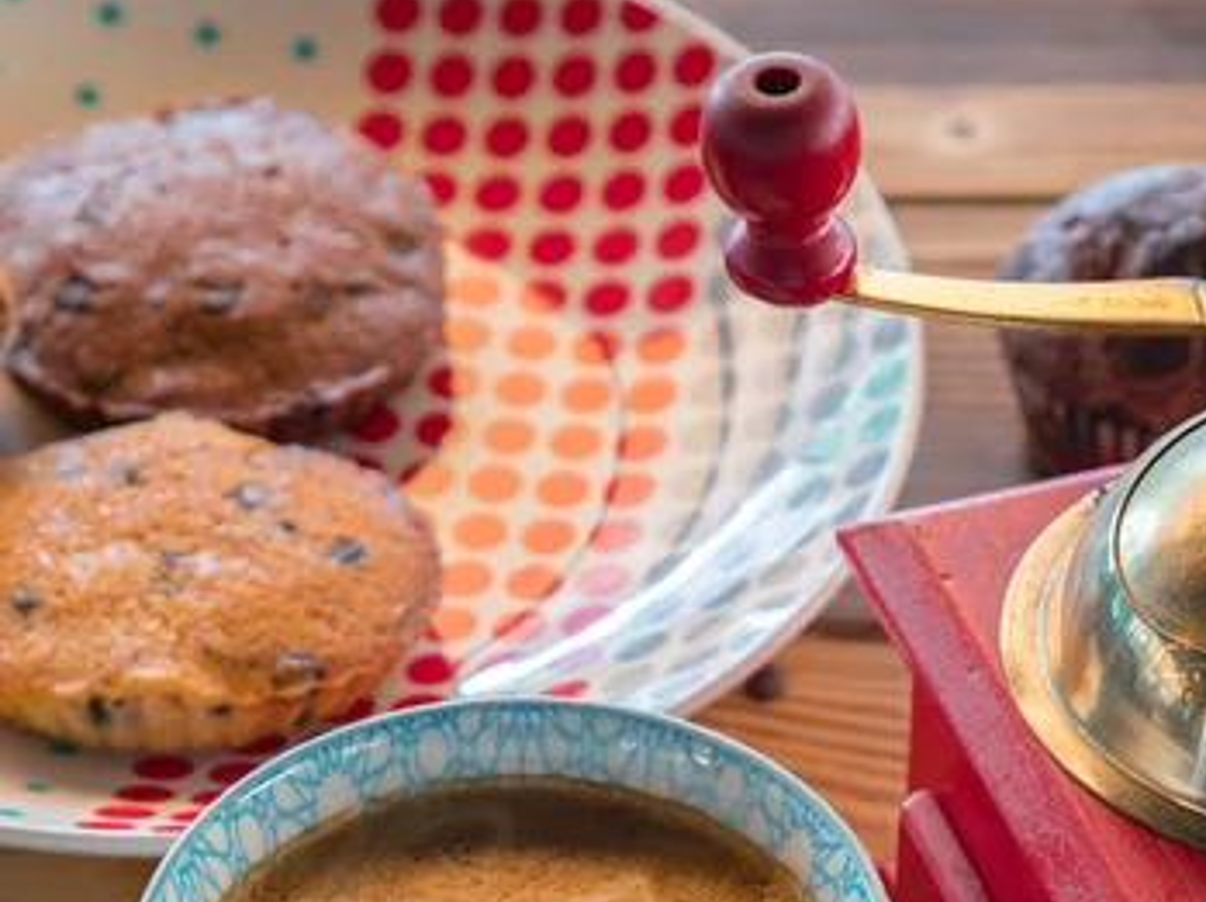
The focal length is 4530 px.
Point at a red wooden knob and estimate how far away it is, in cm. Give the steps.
Pixel: (786, 174)
Edge pixels: (772, 53), (796, 305)
Span in the image = sqrt((796 - 772)**2 + (305 - 53)**2) = 253 px
Real span ~ 3.4 cm
Distance = focal length * real span / span in the image = 4530 * 3.4 / 253 = 60.9 cm
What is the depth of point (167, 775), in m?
0.776
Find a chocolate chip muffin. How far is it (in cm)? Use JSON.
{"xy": [1148, 247], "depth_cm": 80.9}
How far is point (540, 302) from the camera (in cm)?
88.9
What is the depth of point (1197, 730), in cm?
64.2
